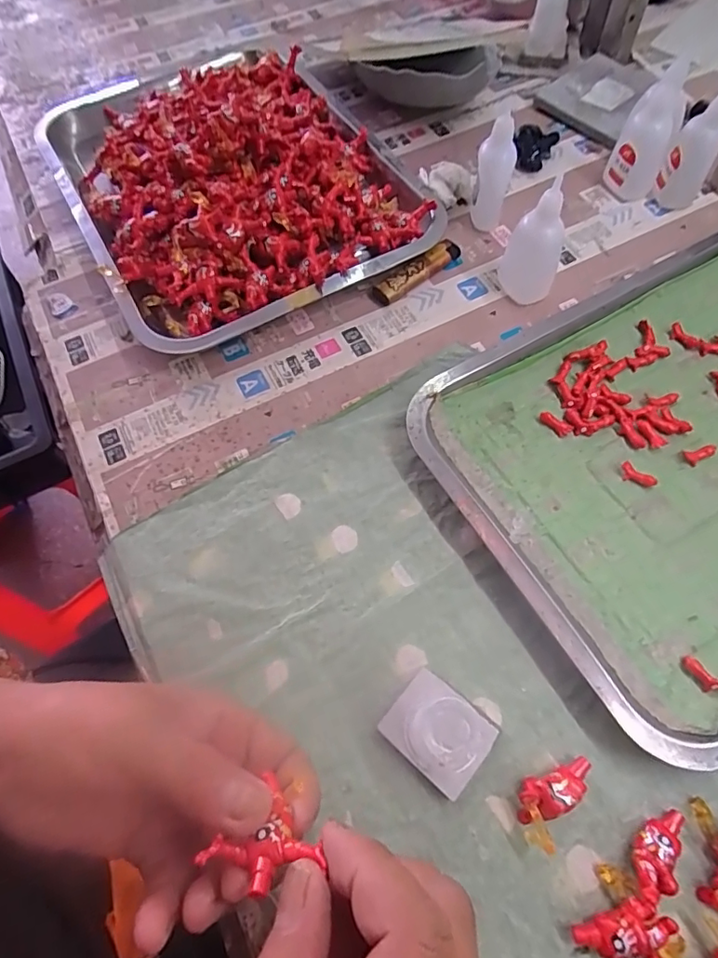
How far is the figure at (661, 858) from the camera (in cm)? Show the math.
Edges: (663, 812), (654, 908)
Real size ≈ 4.5 cm
Size in pixels = √((663 − 654)² + (908 − 812)²) = 96 px
Focal length ≈ 520 px
Distance from the camera = focal length × real size / size in pixels = 520 × 4.5 / 96 = 24.4 cm
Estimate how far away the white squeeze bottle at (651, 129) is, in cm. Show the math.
Edges: (686, 55), (618, 198)
Real size ≈ 13.0 cm
Size in pixels = √((686 − 618)² + (198 − 55)²) = 158 px
Distance from the camera = focal length × real size / size in pixels = 520 × 13.0 / 158 = 42.8 cm
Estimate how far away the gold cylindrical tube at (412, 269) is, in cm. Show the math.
Edges: (375, 299), (457, 245)
Real size ≈ 7.8 cm
Size in pixels = √((457 − 375)² + (299 − 245)²) = 98 px
Distance from the camera = focal length × real size / size in pixels = 520 × 7.8 / 98 = 41.4 cm
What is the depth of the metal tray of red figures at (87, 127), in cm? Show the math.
Edges: (132, 335), (438, 202)
Real size ≈ 28.7 cm
Size in pixels = √((438 − 132)² + (335 − 202)²) = 334 px
Distance from the camera = focal length × real size / size in pixels = 520 × 28.7 / 334 = 44.7 cm
